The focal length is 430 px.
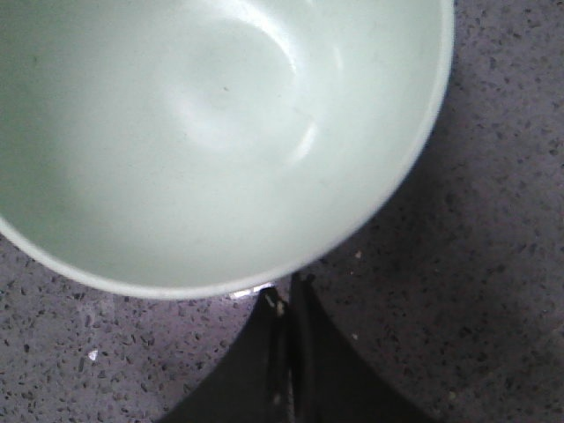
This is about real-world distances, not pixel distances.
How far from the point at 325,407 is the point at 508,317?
0.372 ft

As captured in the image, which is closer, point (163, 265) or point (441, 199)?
point (163, 265)

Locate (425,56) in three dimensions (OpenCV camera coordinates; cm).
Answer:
(3.6, -3.6, 10.8)

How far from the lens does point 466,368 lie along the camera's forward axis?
150 millimetres

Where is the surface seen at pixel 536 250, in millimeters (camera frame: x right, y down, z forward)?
(89, 17, 152)

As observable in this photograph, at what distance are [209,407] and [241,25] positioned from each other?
0.128m

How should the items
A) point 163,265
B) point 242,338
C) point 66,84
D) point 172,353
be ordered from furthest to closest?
point 172,353
point 66,84
point 163,265
point 242,338

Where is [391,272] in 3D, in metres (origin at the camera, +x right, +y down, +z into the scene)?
(0.040, 0.025, 0.154)

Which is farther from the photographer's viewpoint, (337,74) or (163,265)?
(337,74)

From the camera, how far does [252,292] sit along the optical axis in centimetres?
15.7

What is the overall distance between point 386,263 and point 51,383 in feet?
0.425

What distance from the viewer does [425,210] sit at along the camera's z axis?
0.155 m

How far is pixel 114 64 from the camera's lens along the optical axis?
0.480 feet

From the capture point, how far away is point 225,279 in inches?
4.10

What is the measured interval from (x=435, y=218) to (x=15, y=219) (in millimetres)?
129

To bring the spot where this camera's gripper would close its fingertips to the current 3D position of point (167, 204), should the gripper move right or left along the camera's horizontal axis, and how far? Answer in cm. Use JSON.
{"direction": "left", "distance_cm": 3.8}

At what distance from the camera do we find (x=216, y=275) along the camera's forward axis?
0.352 feet

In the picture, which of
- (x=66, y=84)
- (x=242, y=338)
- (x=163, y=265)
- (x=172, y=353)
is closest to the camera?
(x=242, y=338)

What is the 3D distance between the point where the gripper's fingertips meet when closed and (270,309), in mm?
21

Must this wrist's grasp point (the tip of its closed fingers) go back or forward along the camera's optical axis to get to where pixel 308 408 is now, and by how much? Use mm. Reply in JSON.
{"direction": "back", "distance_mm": 52}

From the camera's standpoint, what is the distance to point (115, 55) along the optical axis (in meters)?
0.146

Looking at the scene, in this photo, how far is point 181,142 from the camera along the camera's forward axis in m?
0.152

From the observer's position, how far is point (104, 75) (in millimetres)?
145

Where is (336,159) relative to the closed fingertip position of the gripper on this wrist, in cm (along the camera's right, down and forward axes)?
(1.4, -4.5, 1.6)

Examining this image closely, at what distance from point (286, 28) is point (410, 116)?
0.217ft

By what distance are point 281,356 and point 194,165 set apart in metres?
0.084

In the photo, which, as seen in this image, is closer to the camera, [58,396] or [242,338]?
[242,338]
